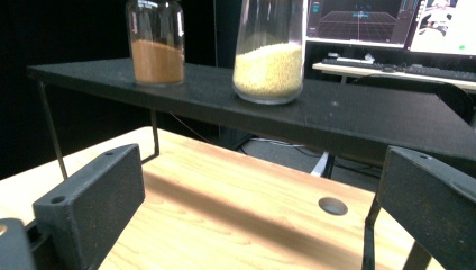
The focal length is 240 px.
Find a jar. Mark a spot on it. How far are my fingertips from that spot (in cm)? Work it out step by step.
Where the fingertips would meet: pixel (257, 154), depth ≈ 11.2 cm
Jar: pixel (154, 16), depth ≈ 24.0 cm
Ahead = object depth − fingertip depth = 24.0 − 11.2 = 12.8 cm
Right of the fingertips ≈ -9.1 cm
Down from the fingertips ≈ -12.7 cm
Distance = √(ahead² + right² + down²) = √(12.8² + (-9.1)² + (-12.7)²) = 20.2 cm
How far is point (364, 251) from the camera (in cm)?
30.5
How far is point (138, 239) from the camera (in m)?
0.304
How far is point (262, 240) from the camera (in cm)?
31.7
